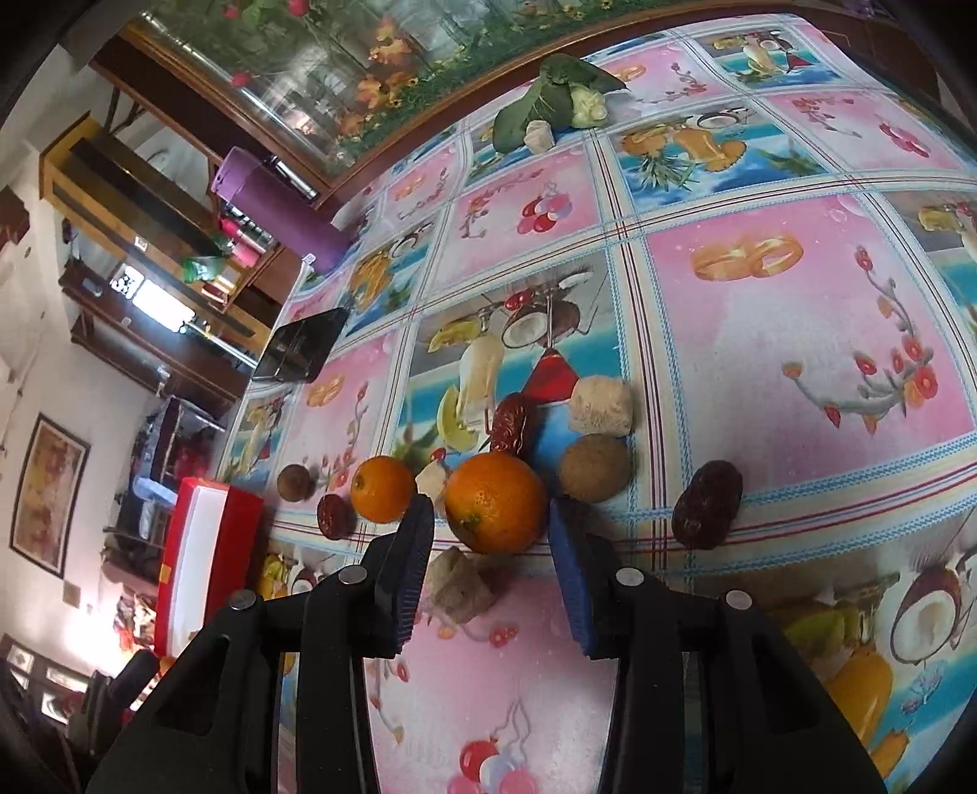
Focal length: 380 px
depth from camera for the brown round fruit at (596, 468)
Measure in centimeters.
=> About 11.3 cm.
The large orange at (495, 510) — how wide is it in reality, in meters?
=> About 0.036 m.
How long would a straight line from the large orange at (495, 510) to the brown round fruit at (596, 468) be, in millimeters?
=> About 34 mm.
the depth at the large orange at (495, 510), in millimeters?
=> About 113 mm.
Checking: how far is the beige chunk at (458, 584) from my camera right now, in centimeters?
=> About 11.5 cm.
